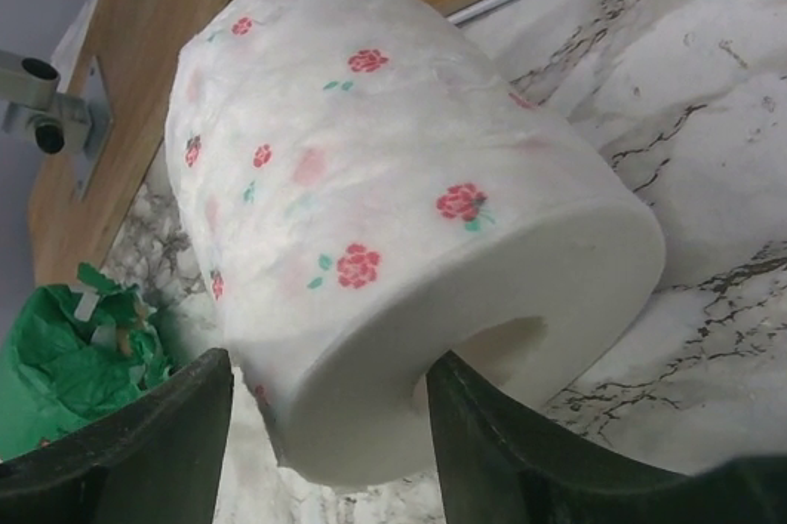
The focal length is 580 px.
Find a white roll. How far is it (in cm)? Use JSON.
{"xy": [387, 212], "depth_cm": 11.7}
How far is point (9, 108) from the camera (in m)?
0.491
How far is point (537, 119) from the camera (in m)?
0.126
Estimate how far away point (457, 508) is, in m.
0.109
